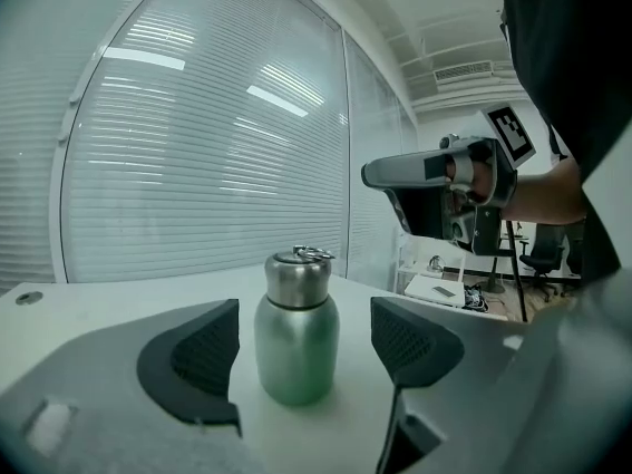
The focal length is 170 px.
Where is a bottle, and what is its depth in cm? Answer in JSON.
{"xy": [295, 345], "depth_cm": 11.2}
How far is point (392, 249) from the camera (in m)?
1.551
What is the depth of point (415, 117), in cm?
234.4
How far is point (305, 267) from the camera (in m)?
0.120
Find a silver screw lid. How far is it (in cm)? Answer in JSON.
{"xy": [298, 279], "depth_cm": 11.7}
